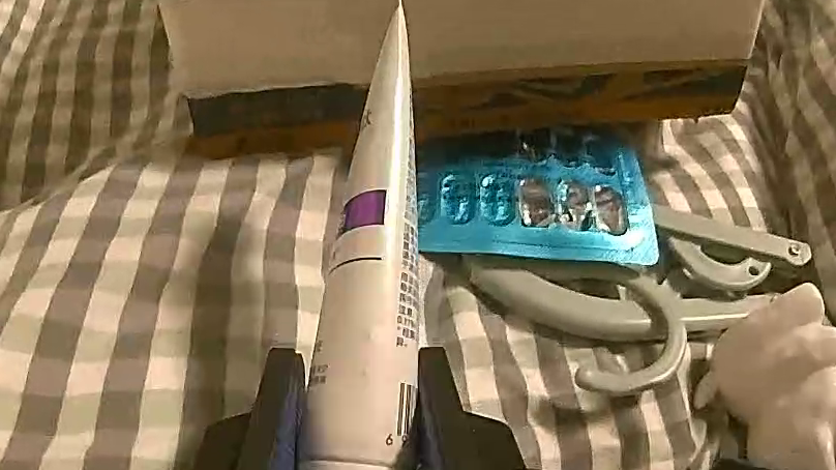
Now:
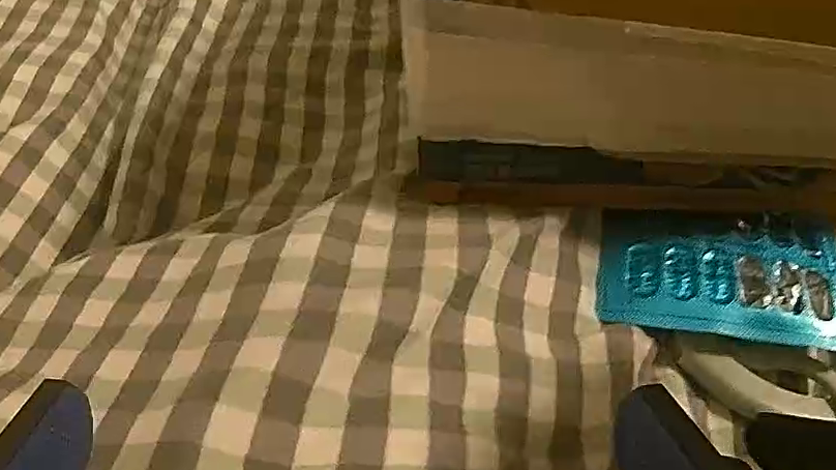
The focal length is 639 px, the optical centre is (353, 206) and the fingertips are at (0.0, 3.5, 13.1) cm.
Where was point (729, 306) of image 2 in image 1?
[511, 227]
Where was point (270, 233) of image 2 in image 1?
[54, 200]
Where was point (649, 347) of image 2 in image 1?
[432, 270]
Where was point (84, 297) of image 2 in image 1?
out of view
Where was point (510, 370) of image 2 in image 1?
[277, 300]
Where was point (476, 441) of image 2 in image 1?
[238, 364]
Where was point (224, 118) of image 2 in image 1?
[39, 110]
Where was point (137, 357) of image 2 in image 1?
out of view
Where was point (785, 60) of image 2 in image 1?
out of view
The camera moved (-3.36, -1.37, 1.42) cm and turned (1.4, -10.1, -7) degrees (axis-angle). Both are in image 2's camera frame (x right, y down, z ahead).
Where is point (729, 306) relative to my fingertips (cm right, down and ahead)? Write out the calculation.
Match in image 1: (511, 227)
Lens distortion: too large to triangulate
Depth ≈ 17.3 cm
Right of the camera ≈ 11.8 cm
Down from the camera ≈ 3.1 cm
Offset = (right, down, depth) − fingertips = (11.8, 3.1, 17.3) − (0.0, 3.5, 13.1) = (11.8, -0.4, 4.2) cm
Is that point where the fingertips would close? no
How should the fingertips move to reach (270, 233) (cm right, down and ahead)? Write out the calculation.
Match in image 1: (54, 200)
Lens distortion: too large to triangulate
Depth ≈ 17.5 cm
Right of the camera = (x − centre x) × depth / focal length = (270 − 353) × 17.5 / 639 = -2.3 cm
Down from the camera = (y − centre y) × depth / focal length = (233 − 206) × 17.5 / 639 = 0.7 cm
Offset = (right, down, depth) − fingertips = (-2.3, 0.7, 17.5) − (0.0, 3.5, 13.1) = (-2.3, -2.8, 4.4) cm
Is that point where the fingertips would close? no
